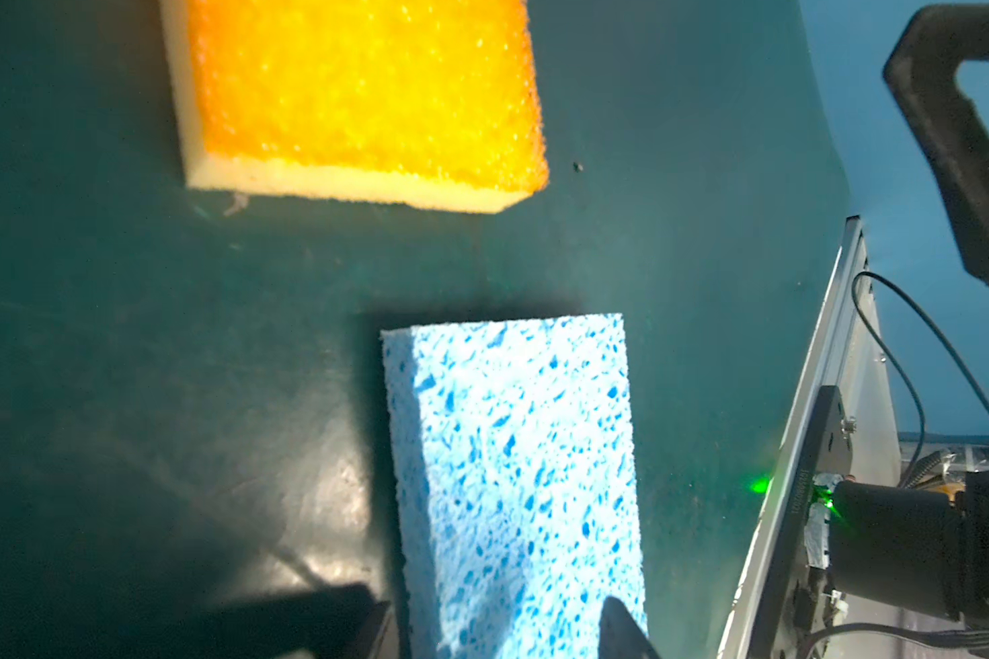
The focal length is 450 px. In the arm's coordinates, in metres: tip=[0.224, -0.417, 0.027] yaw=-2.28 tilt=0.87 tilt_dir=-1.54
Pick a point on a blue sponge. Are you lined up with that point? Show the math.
Blue sponge: at (518, 508)
Where the gripper would land if lowered straight down: (478, 613)
Offset right in the picture ≈ 0.011 m
Offset up in the picture ≈ 0.019 m
Picture right, in the arm's axes = (cos(yaw), sin(yaw)) = (cos(-2.28), sin(-2.28)) = (-0.651, -0.759)
Picture up, in the arm's axes = (-sin(yaw), cos(yaw)) = (0.759, -0.651)
Move = offset right × picture right + offset up × picture up = 0.011 × (-0.651, -0.759) + 0.019 × (0.759, -0.651) = (0.007, -0.021) m
Goal = tip + move = (0.224, -0.417) + (0.007, -0.021) = (0.231, -0.438) m
Length of the move = √(0.007² + (-0.021)²) = 0.022 m
Lined up (within 0.02 m)? 0.022 ≥ 0.02, so no
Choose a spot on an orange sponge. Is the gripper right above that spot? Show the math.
Orange sponge: at (348, 53)
Where the gripper would land if lowered straight down: (478, 613)
Offset right in the picture ≈ -0.034 m
Offset up in the picture ≈ 0.098 m
Picture right, in the arm's axes = (cos(yaw), sin(yaw)) = (cos(-2.28), sin(-2.28)) = (-0.651, -0.759)
Picture up, in the arm's axes = (-sin(yaw), cos(yaw)) = (0.759, -0.651)
Move = offset right × picture right + offset up × picture up = -0.034 × (-0.651, -0.759) + 0.098 × (0.759, -0.651) = (0.097, -0.038) m
Goal = tip + move = (0.224, -0.417) + (0.097, -0.038) = (0.321, -0.455) m
Length of the move = √(0.097² + (-0.038)²) = 0.104 m
Lined up (within 0.02 m)? 0.104 ≥ 0.02, so no
